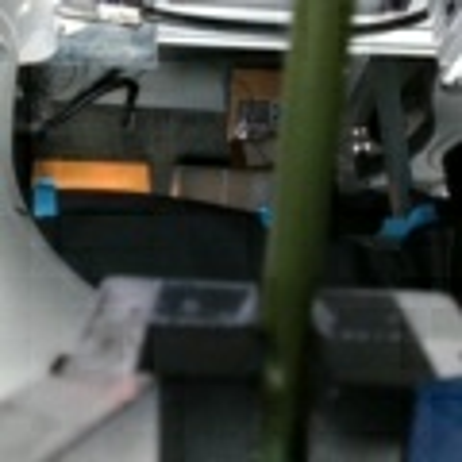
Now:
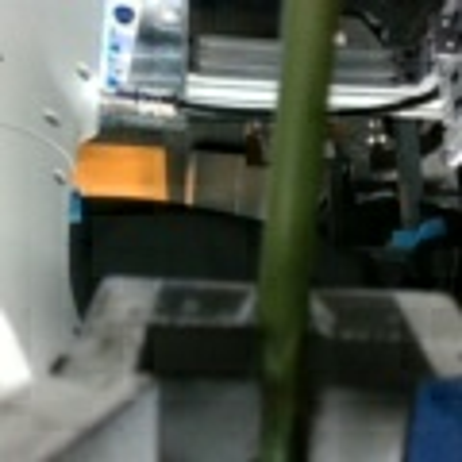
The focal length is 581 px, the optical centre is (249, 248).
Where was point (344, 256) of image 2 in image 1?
[334, 244]
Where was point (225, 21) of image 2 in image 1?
out of view
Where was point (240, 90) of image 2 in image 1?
hidden
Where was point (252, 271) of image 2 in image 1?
[238, 260]
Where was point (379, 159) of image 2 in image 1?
[365, 166]
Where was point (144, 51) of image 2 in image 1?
out of view
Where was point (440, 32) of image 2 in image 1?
out of view
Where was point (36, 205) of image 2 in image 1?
out of view
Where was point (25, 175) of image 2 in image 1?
out of view
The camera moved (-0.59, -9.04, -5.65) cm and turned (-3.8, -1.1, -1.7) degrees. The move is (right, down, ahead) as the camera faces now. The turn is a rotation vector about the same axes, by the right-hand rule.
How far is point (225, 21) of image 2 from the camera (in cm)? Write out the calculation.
Same point in image 1: out of view, so can't triangulate
Estimated depth ≈ 64.0 cm
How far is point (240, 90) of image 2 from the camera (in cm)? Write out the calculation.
Same point in image 1: hidden, so can't triangulate
Estimated depth ≈ 60.3 cm
